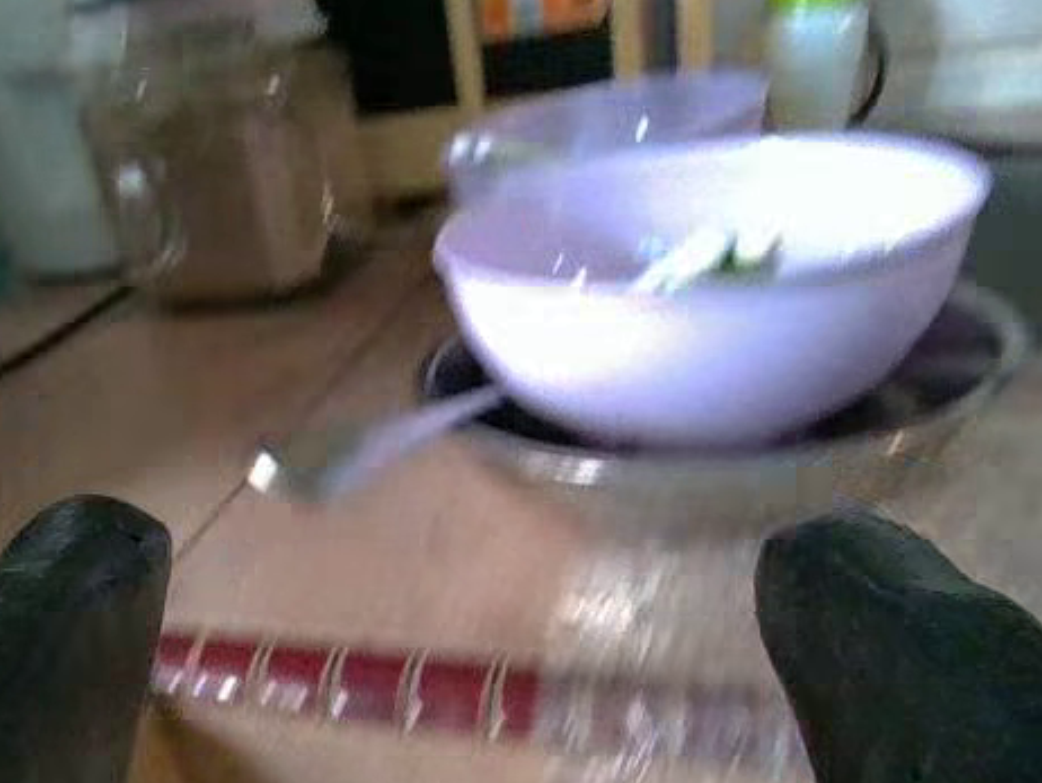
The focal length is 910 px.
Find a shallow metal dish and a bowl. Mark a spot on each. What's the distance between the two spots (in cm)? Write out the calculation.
Shallow metal dish: at (862, 452), depth ≈ 20.5 cm
Bowl: at (731, 362), depth ≈ 21.2 cm
Gap across the image ≈ 3.5 cm
Depth gap = 21.2 − 20.5 = 0.7 cm
Straight-line distance = √(gap across the image² + depth gap²) = √(3.5² + 0.7²) = 3.6 cm
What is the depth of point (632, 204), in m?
0.320
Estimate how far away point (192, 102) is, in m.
0.410
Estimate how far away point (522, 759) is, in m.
0.205
